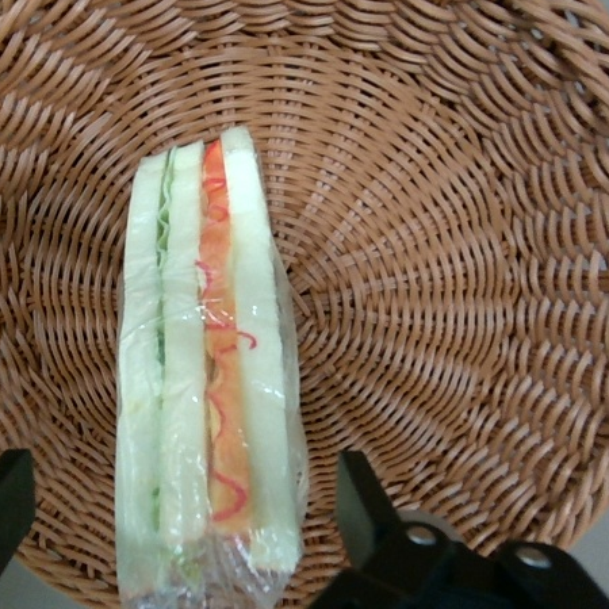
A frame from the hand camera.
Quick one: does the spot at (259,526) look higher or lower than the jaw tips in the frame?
lower
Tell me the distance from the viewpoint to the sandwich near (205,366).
6 inches
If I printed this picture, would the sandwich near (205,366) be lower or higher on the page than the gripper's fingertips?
higher
